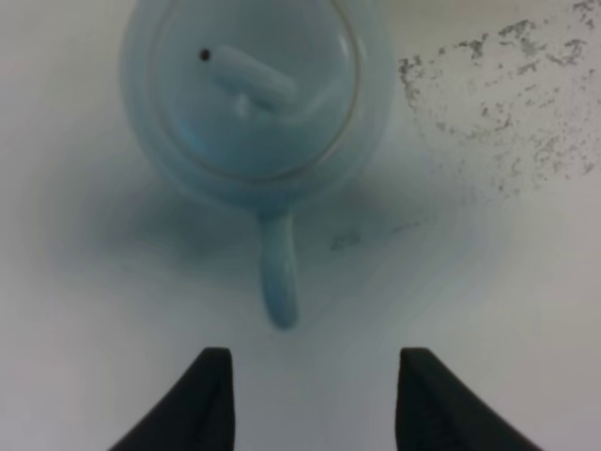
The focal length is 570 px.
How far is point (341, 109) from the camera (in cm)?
20.2
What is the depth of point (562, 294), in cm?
21.7
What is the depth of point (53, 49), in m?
0.20
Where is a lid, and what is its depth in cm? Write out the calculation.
Pixel: (254, 80)
Edge pixels: (148, 90), (357, 90)
Apparent span = 357 - 148 = 209 px
Actual span ≈ 7.3 cm
Distance from the camera = focal length * actual span / apparent span = 570 * 7.3 / 209 = 19.9 cm
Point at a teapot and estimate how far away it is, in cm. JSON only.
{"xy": [257, 101], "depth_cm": 19.8}
